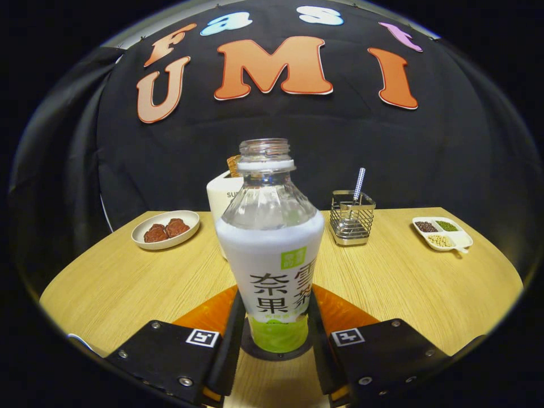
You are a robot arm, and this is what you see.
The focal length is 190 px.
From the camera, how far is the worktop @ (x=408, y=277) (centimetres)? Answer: 22.3
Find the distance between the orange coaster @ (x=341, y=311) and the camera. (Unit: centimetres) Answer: 9.2
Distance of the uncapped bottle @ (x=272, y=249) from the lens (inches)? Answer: 3.1
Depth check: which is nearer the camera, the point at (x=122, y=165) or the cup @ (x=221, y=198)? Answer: cup @ (x=221, y=198)
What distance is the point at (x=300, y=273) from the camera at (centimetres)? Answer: 9.1
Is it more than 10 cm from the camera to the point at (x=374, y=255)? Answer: yep
